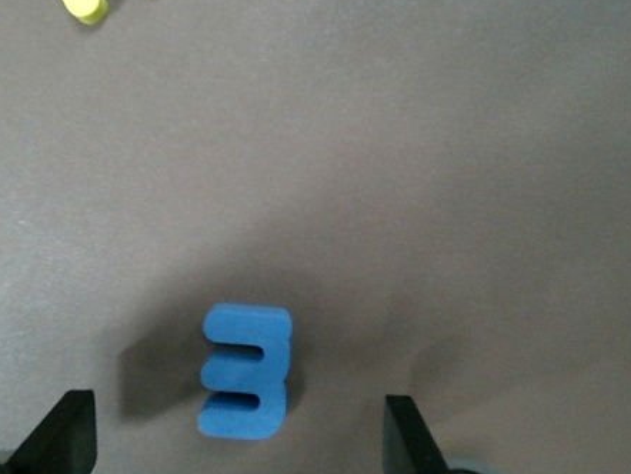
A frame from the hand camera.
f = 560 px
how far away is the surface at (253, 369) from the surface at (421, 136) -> 7.7 centimetres
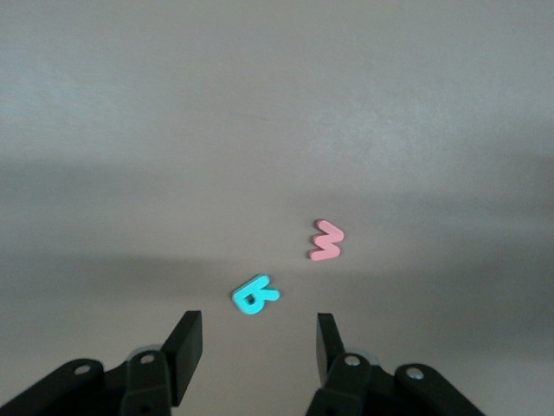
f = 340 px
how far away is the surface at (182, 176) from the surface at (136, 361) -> 17.8 centimetres
